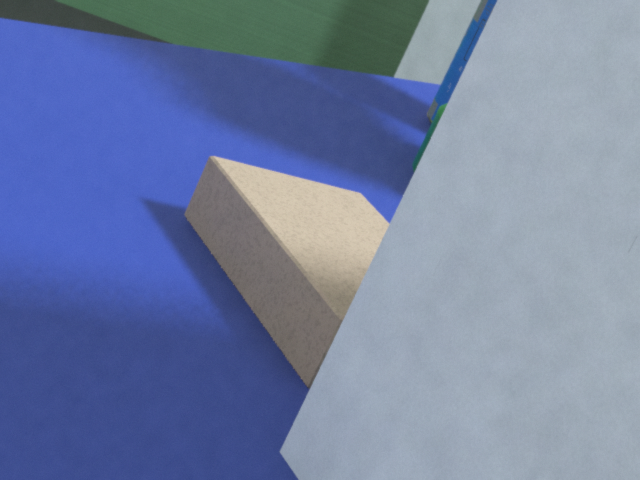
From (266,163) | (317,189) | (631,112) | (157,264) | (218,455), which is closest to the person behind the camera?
(631,112)

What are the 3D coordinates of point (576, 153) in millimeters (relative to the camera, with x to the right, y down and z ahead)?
(52, -17, 290)

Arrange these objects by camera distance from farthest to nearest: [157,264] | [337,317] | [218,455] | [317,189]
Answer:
[317,189], [157,264], [337,317], [218,455]

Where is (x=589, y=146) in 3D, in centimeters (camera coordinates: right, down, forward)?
(5.4, -1.9, 28.8)

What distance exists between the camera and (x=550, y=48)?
0.30 m

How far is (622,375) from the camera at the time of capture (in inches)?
10.63

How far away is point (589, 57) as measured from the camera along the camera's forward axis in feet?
0.96

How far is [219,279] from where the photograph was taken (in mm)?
442

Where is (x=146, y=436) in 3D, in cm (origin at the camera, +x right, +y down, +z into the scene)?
(-4.1, 4.6, 33.7)

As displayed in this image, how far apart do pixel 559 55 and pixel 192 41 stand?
343.0cm

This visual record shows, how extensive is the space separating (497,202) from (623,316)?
4.6 cm

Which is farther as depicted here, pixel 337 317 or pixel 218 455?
pixel 337 317

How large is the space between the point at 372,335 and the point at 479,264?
0.04m

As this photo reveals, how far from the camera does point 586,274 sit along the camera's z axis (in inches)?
11.11

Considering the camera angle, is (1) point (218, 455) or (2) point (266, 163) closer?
(1) point (218, 455)

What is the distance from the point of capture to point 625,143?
0.28 metres

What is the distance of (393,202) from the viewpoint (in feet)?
1.96

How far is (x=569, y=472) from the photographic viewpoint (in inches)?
10.89

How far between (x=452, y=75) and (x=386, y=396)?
0.43 meters

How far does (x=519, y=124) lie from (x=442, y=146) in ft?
0.08

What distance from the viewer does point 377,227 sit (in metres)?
0.47

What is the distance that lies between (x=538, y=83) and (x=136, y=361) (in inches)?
5.17

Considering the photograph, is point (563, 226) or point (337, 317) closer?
point (563, 226)
